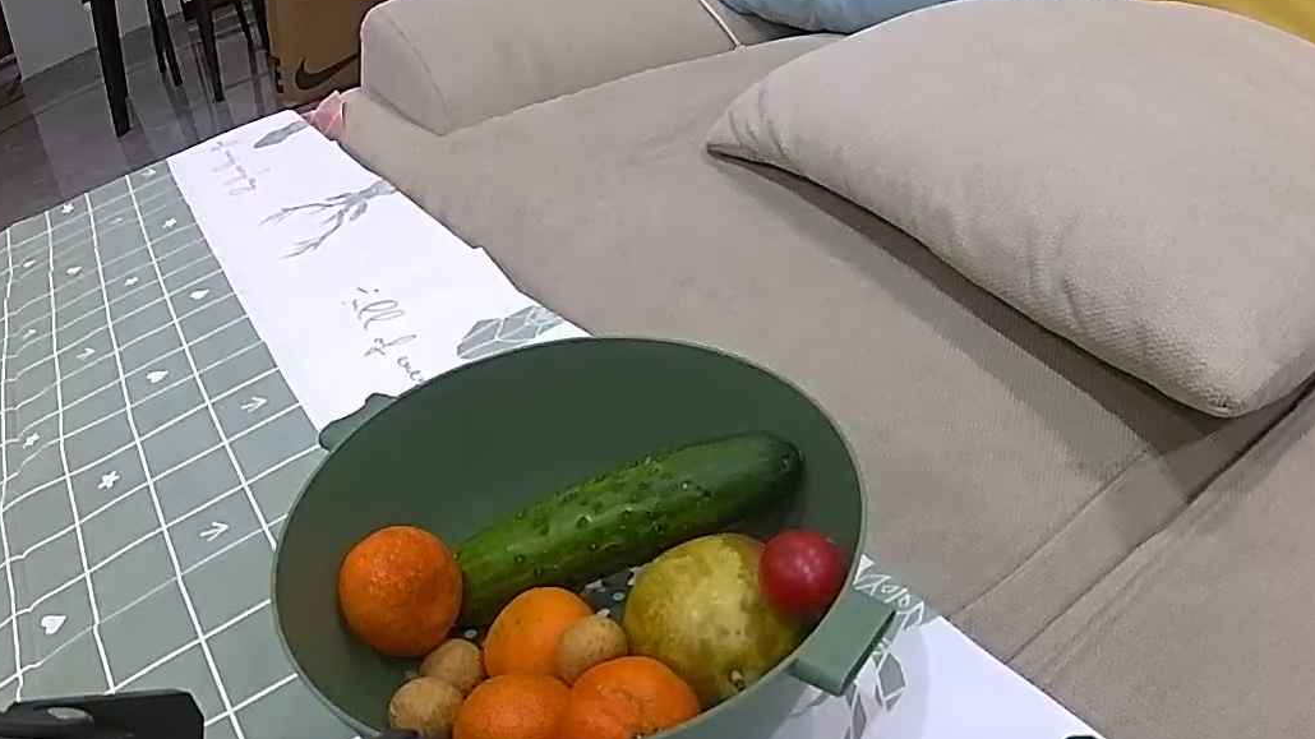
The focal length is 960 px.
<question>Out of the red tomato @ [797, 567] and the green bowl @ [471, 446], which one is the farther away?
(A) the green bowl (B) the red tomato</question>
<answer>(A) the green bowl</answer>
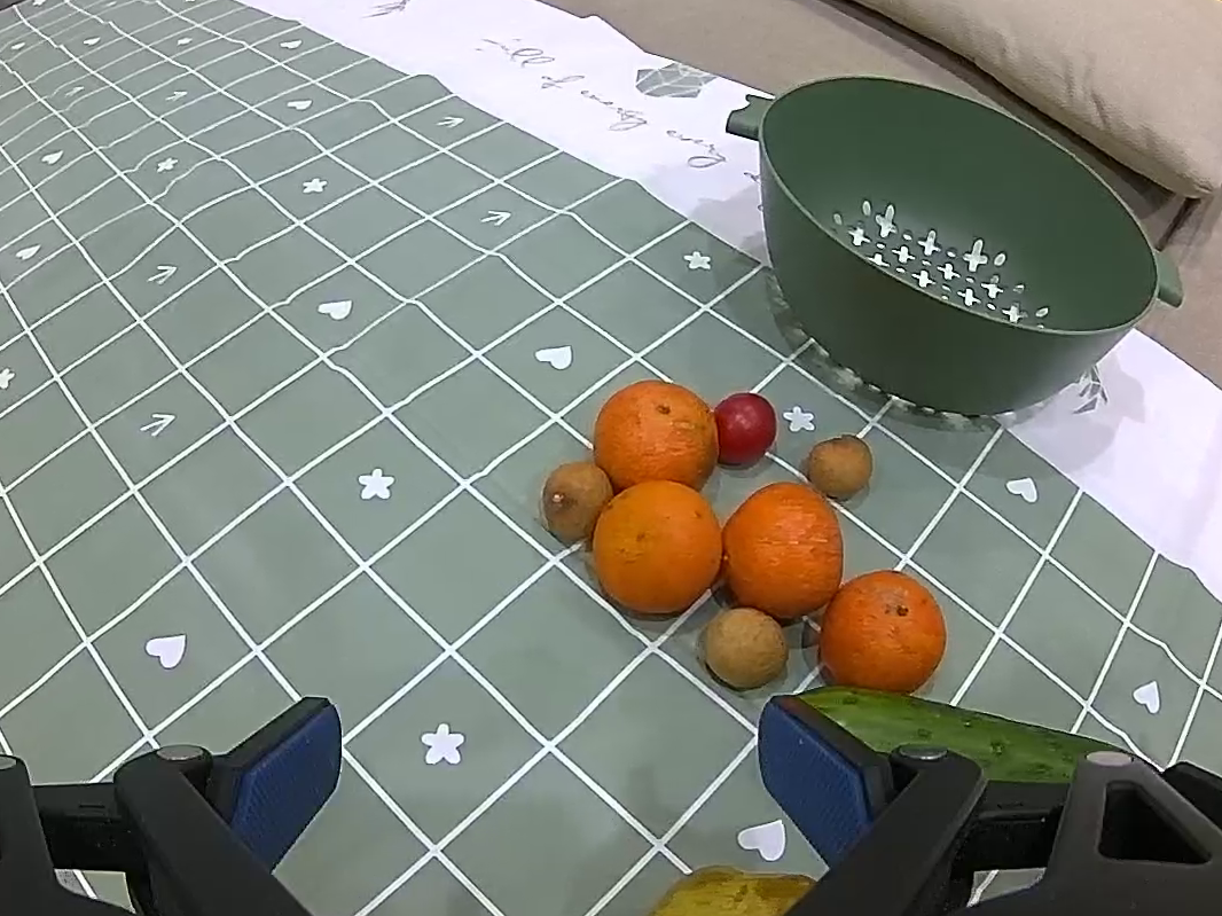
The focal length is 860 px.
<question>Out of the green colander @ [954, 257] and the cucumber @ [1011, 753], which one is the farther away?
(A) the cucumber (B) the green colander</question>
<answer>(B) the green colander</answer>
